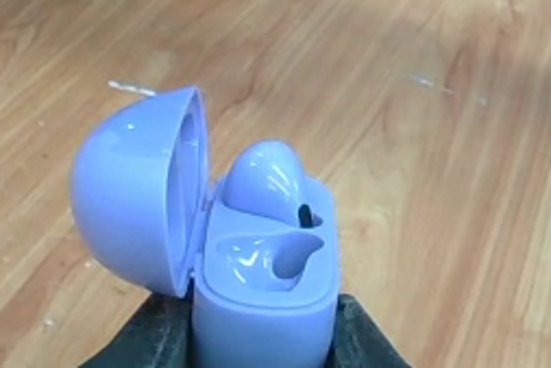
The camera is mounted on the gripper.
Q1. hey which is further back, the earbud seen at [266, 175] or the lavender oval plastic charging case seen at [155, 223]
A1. the earbud

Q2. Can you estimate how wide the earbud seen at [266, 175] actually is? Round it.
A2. 1 cm

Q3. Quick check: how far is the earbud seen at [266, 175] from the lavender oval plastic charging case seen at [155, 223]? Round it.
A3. 3 cm

